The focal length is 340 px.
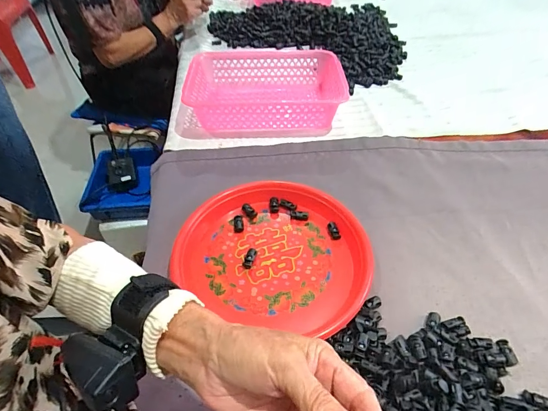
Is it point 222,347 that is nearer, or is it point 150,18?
point 222,347

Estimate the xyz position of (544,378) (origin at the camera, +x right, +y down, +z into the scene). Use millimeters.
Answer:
(293, 188, 372)

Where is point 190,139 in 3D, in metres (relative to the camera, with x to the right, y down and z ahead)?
(-0.162, -0.128, 0.666)

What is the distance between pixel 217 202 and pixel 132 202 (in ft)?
1.791

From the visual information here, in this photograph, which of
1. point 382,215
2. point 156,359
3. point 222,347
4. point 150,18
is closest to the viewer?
point 222,347

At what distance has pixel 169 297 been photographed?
269mm

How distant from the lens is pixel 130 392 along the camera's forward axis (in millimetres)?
240

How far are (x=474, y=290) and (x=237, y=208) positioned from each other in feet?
1.130

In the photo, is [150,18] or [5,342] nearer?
[5,342]

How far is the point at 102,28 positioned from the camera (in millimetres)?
866

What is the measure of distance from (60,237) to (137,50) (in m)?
0.809

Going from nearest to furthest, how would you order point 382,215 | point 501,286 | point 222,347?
point 222,347 < point 501,286 < point 382,215

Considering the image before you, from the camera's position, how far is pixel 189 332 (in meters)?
0.246

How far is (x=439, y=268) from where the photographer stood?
466 mm

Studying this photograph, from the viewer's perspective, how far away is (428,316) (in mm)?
416

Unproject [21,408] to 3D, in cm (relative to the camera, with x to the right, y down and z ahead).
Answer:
(-20.0, 16.1, 27.2)

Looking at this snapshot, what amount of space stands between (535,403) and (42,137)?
2.080 meters

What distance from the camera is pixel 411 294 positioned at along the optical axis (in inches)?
17.42

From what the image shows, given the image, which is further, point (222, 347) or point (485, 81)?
point (485, 81)

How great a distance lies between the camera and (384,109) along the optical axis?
0.747 m

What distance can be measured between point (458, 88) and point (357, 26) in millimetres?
323

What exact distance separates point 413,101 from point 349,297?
1.723ft

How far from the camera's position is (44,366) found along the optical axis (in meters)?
0.296
